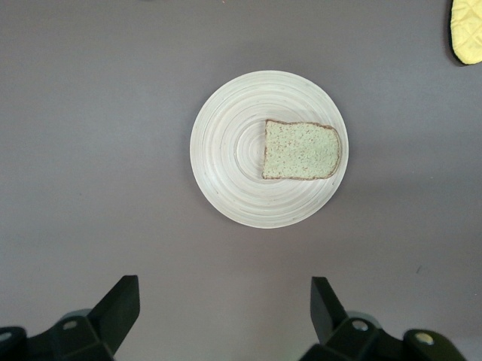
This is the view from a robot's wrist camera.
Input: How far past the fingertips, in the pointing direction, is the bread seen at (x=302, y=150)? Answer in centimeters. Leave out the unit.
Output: 40.2
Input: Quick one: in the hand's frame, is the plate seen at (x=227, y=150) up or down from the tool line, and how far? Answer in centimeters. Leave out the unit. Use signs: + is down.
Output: -9.2
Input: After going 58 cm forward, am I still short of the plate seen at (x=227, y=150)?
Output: No
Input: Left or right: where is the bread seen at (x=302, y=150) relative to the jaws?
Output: right
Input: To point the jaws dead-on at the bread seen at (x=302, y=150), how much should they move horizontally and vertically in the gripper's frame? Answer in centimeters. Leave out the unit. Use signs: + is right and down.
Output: 12.2, -9.0
